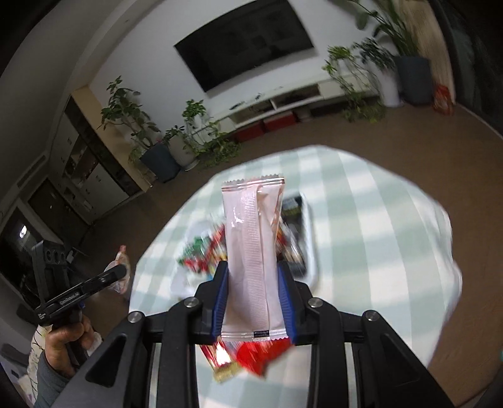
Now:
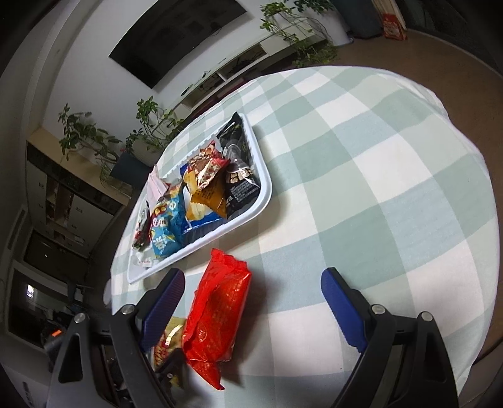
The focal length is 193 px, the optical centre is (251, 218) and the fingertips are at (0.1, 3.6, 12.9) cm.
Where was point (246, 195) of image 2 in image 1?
[295, 273]
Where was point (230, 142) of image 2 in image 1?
[290, 220]
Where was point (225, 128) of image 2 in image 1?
[287, 201]
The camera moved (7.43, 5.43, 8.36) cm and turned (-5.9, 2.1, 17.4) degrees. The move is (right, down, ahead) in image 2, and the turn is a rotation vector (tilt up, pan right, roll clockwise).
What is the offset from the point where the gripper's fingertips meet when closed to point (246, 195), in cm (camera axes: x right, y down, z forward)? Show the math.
Match in image 1: (295, 273)
Lens distortion: small
Without the rotation = (295, 273) rotated by (5.9, -2.1, -17.4) degrees = (298, 238)
Disparity in x = 298 - 246 = 52 px
Pixels from centre = 298 - 251 = 47 px
Depth = (focal length · move right - pixels from centre · move ahead) / disparity = (193 · 7.43 - 47 · 8.36) / 52 = (1433.99 - 392.92) / 52 = 1041.07 / 52 = 20.0 cm
Right of the camera = (x - centre x) · depth / focal length = (246 - 251) · 20.0 / 193 = -0.5 cm
Down from the camera = (y - centre y) · depth / focal length = (195 - 218) · 20.0 / 193 = -2.4 cm
Offset = (right, down, depth) - fingertips = (-0.5, -2.4, 20.0) - (0.1, 3.6, 12.9) = (-0.6, -6.0, 7.1) cm
Between the fingers? no
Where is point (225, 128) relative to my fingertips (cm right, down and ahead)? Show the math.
Match in image 1: (287, 201)
Lens distortion: too large to triangulate
Depth ≈ 26.3 cm
Right of the camera ≈ -3.9 cm
Down from the camera ≈ -13.4 cm
Offset = (right, down, depth) - fingertips = (-3.9, -13.4, 26.3) - (0.1, 3.6, 12.9) = (-4.0, -17.0, 13.4) cm
Between the fingers? no
